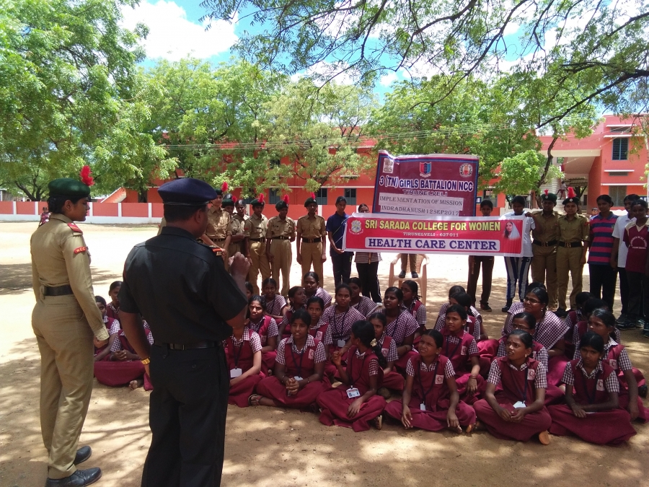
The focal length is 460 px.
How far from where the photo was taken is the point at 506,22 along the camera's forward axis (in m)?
5.90

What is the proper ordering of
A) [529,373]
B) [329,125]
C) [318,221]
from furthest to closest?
[329,125]
[318,221]
[529,373]

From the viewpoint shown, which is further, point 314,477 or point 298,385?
point 298,385

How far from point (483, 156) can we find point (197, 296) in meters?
21.5

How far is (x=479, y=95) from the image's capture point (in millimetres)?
8336

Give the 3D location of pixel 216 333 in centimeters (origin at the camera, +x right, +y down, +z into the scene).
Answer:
(-49, 41, 211)

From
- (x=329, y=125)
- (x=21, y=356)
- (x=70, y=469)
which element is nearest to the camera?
(x=70, y=469)

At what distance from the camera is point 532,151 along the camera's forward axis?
18.5 m

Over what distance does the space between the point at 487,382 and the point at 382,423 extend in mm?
890

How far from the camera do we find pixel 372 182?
31438 mm

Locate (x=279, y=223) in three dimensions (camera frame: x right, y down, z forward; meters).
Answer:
(-0.75, -0.34, 7.70)

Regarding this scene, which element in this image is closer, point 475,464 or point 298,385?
point 475,464

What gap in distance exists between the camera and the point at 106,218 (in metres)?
31.4

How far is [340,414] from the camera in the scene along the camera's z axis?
3.69m

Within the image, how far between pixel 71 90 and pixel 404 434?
346 inches

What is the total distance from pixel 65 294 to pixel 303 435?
1.96m

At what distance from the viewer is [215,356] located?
6.98 ft

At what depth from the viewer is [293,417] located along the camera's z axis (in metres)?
3.86

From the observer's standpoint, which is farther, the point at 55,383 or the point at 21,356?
the point at 21,356

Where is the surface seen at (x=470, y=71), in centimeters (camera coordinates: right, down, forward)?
(200, -235, 633)

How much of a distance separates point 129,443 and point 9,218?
35.9m

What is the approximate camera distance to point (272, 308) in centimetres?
588

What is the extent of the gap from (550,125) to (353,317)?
7.04 meters
